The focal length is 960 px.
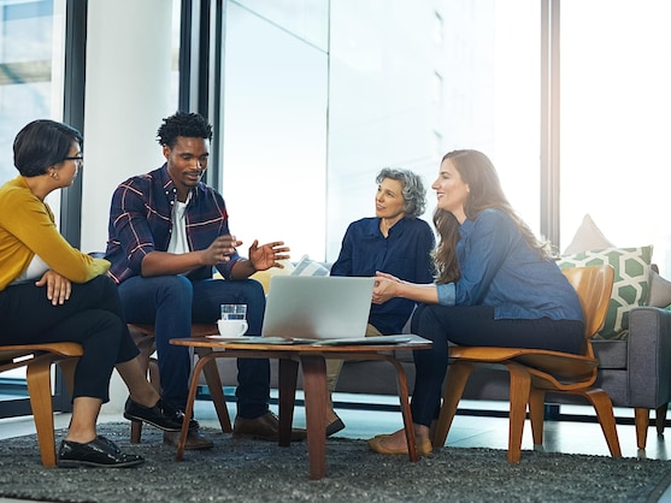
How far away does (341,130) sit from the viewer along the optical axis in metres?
5.48

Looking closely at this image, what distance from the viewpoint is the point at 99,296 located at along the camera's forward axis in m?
2.90

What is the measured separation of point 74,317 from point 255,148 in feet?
9.94

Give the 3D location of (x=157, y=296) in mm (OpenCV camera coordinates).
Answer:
(-602, 152, 3249)

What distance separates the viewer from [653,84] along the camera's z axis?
4716 mm

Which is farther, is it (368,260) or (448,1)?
(448,1)

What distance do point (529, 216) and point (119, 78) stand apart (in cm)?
218

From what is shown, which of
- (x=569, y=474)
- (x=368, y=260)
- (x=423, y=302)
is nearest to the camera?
(x=569, y=474)

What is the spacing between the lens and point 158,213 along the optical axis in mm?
3553

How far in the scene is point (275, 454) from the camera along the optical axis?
121 inches

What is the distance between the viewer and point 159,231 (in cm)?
356

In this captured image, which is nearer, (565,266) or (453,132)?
(565,266)

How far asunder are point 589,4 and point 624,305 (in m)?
1.76

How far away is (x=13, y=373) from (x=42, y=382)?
1673 mm

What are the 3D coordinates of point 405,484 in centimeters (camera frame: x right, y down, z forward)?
(18, 60, 248)

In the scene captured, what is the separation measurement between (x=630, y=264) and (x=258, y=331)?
1620 mm

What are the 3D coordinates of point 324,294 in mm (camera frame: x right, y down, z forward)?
(-30, 118, 2666)

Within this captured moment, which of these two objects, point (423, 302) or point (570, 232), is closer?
point (423, 302)

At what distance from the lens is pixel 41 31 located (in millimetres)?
4664

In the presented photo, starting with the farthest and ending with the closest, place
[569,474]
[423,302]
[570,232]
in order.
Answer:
[570,232] > [423,302] > [569,474]

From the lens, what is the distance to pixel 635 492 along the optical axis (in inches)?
94.8

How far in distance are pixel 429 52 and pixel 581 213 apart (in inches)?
48.0

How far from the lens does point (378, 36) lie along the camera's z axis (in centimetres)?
539
